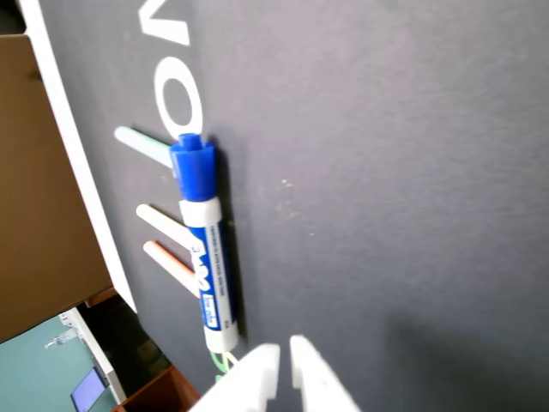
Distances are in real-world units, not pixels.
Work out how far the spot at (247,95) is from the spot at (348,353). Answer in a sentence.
The direct distance between the spot at (247,95) and the spot at (348,353) works out to 10.3 centimeters.
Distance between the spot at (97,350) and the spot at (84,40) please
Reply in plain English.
Straight-line distance, the spot at (97,350) to the spot at (84,40): 163.1 centimeters.
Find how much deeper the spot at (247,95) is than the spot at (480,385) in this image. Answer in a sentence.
The distance from the camera to the spot at (247,95) minus the distance to the spot at (480,385) comes out to 2.4 centimeters.
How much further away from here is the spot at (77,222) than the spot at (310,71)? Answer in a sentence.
Subtracting the depth of the spot at (310,71) from that of the spot at (77,222) gives 37.4 centimeters.
